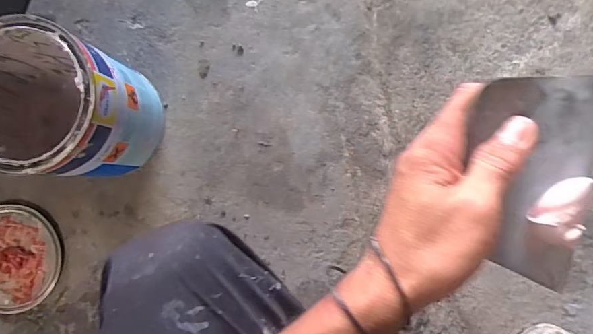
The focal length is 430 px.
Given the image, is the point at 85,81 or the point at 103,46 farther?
the point at 103,46

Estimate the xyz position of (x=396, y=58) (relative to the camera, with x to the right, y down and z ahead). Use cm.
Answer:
(15.1, -16.3, 65.3)

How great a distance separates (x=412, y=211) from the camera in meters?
0.254

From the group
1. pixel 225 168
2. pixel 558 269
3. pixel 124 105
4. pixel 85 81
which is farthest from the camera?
pixel 225 168

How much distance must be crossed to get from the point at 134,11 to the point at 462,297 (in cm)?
64.9

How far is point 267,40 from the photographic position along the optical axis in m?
0.634

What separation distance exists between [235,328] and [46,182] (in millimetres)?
497

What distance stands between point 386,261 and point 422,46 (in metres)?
0.479

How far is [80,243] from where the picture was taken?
645 mm

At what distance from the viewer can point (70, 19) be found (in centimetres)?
63.6

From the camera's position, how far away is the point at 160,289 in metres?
0.314

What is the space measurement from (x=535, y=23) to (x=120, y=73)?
585 millimetres

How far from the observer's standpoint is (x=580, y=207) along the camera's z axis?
276mm

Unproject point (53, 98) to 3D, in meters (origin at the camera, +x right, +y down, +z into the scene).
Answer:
(-0.355, -0.100, 0.621)

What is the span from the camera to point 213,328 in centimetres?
31.5

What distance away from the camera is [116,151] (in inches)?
20.54

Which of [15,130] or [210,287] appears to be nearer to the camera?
[210,287]

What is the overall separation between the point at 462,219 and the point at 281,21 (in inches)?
18.70

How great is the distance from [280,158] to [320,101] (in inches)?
4.09

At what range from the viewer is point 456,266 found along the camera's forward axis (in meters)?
0.242

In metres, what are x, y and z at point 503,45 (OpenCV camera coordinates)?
(0.306, -0.180, 0.644)

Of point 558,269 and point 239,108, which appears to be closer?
point 558,269

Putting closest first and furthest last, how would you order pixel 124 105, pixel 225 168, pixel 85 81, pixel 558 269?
pixel 558 269, pixel 85 81, pixel 124 105, pixel 225 168
